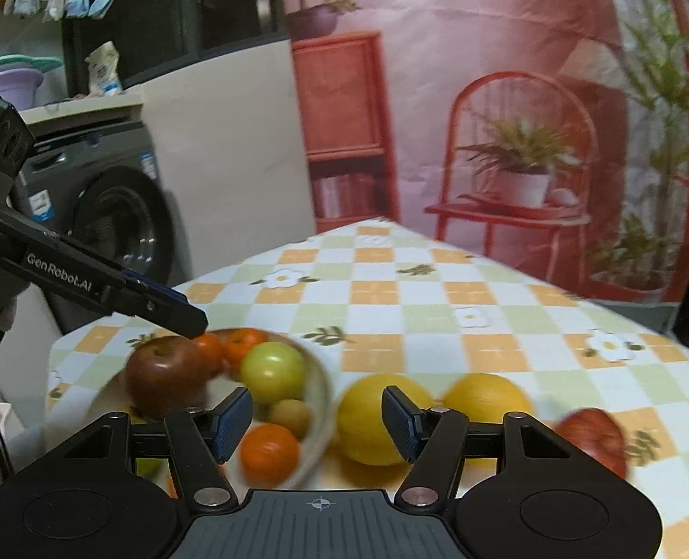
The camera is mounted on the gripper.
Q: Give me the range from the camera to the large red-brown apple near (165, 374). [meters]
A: 0.208 m, roughly.
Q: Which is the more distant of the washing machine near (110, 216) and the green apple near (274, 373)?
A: The washing machine is the farther one.
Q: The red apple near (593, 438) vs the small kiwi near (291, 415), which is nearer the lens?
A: The red apple is the nearer one.
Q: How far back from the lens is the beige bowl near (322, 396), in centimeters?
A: 22.7 cm.
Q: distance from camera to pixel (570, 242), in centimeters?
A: It's about 79.0 cm away.
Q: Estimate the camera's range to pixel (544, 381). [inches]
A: Roughly 9.7 in.
